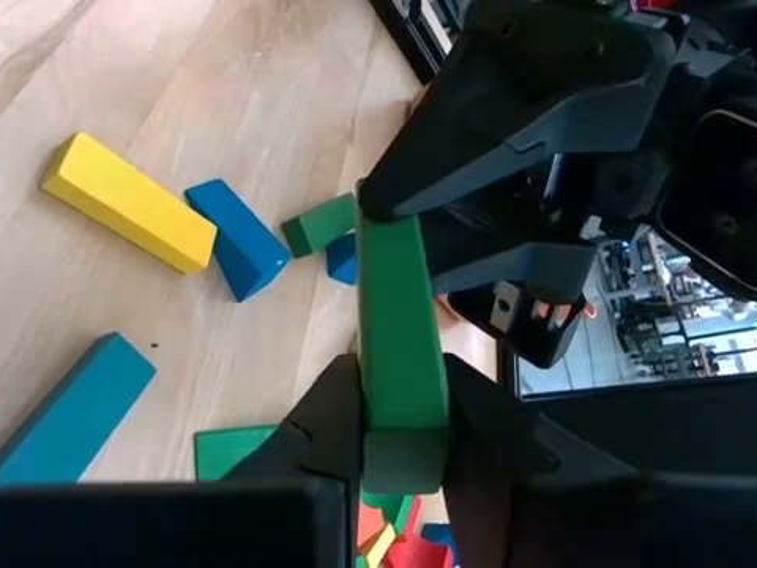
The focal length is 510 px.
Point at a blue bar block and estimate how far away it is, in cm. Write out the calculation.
Position in the image: (51, 448)
Edge pixels: (39, 404), (95, 453)
Span in the image = sqrt((95 - 39)^2 + (453 - 404)^2) = 74 px
True span: about 2.6 cm
Depth = focal length * true span / span in the image = 510 * 2.6 / 74 = 17.9 cm
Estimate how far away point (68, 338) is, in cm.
19.6
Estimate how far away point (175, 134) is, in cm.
26.7
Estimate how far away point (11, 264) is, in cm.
18.6
